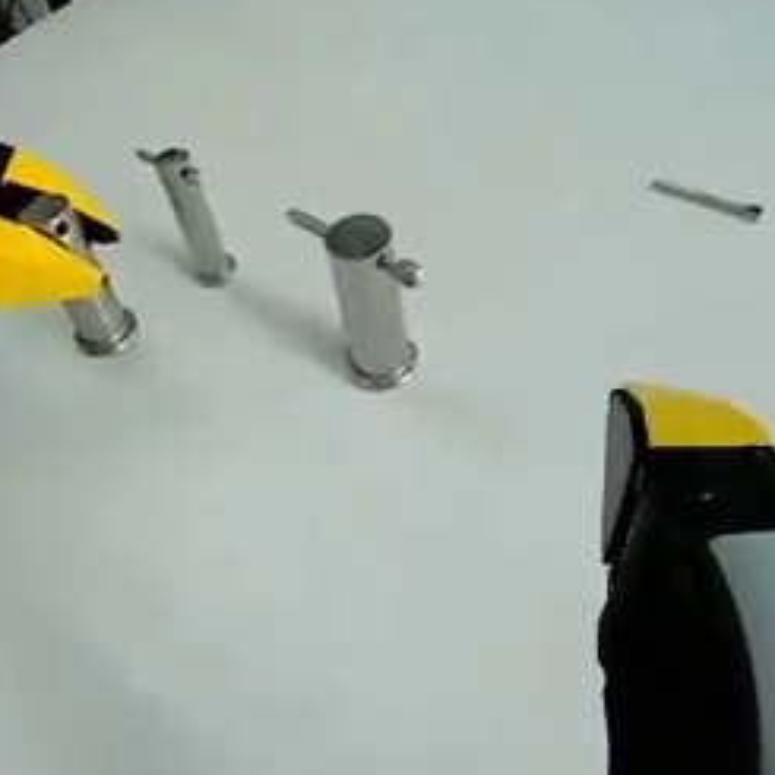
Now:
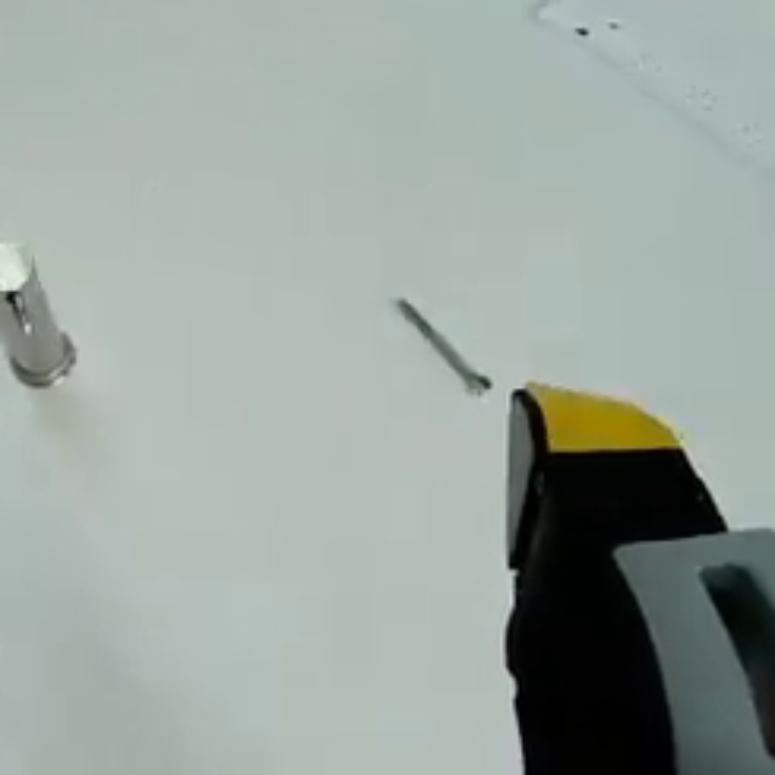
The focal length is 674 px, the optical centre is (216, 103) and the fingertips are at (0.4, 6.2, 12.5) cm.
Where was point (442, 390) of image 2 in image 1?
[728, 231]
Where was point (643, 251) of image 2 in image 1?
out of view
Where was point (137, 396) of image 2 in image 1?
[485, 355]
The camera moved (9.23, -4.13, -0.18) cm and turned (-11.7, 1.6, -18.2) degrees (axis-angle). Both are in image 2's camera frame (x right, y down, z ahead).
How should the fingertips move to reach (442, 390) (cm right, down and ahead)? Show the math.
In image 1: (728, 231)
Lens distortion: too large to triangulate
Depth by eye ≈ 22.7 cm
Right of the camera ≈ 8.5 cm
Down from the camera ≈ 10.8 cm
Offset = (right, down, depth) − fingertips = (8.5, 10.8, 22.7) − (0.4, 6.2, 12.5) = (8.1, 4.6, 10.2) cm
Would the fingertips close on that exact spot? no
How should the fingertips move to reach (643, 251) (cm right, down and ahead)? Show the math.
In image 1: out of view, so can't triangulate
Depth by eye ≈ 27.1 cm
Right of the camera ≈ 20.5 cm
Down from the camera ≈ 7.1 cm
Offset = (right, down, depth) − fingertips = (20.5, 7.1, 27.1) − (0.4, 6.2, 12.5) = (20.1, 0.9, 14.6) cm
Would the fingertips close on that exact spot? no
